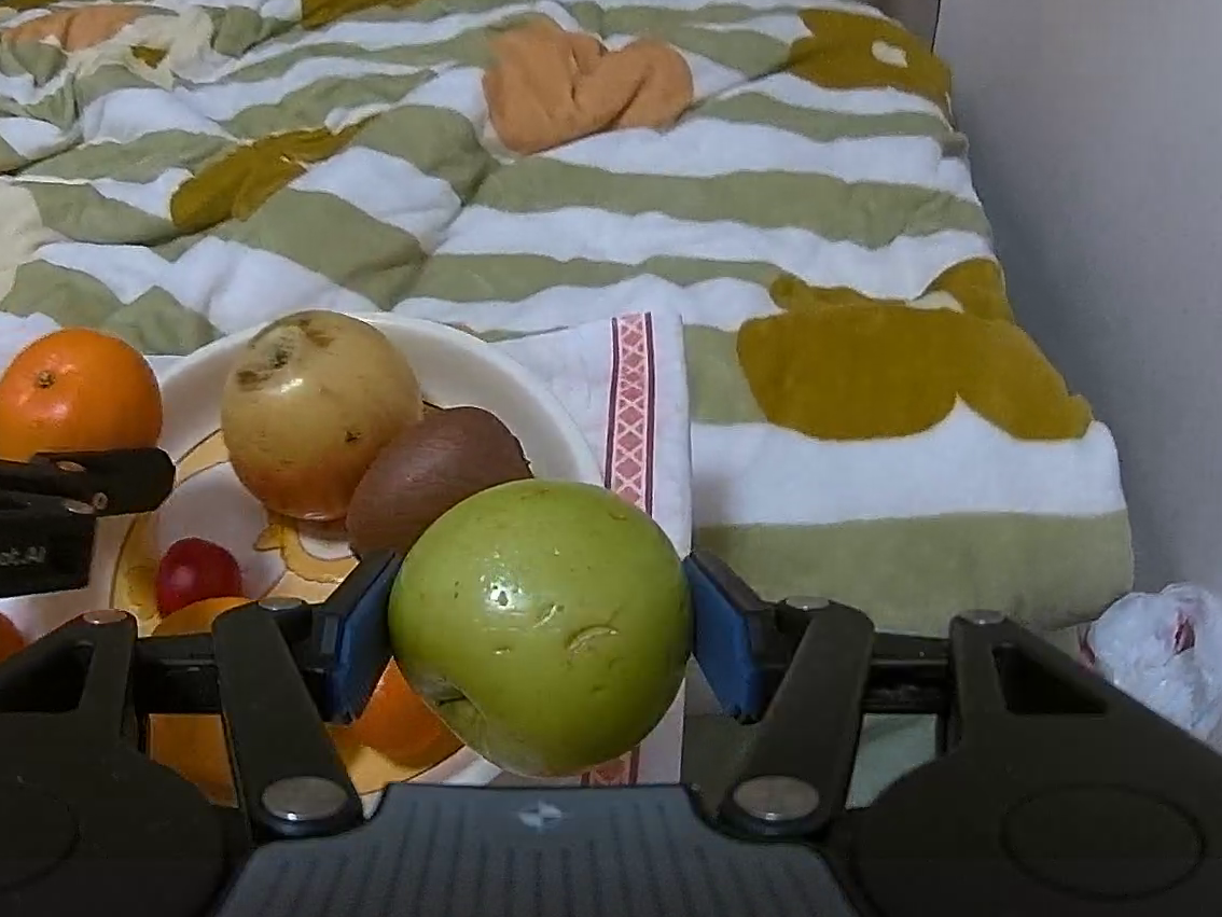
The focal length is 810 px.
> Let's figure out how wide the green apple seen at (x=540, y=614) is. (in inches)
1.8 inches
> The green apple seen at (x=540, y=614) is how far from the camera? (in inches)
4.4 inches
